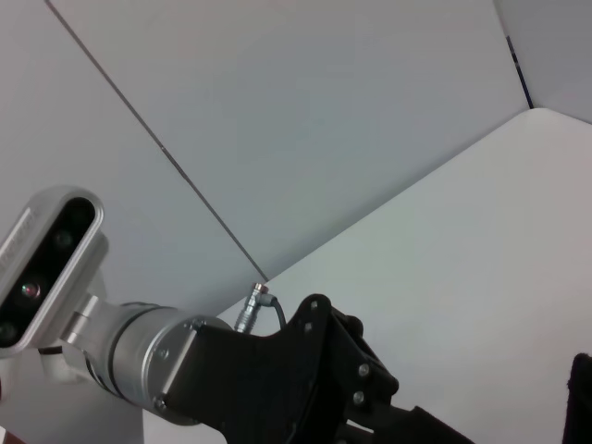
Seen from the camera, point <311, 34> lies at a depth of 62.4 cm.
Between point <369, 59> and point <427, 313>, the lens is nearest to point <427, 313>.
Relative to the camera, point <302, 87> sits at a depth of 64.8 cm.
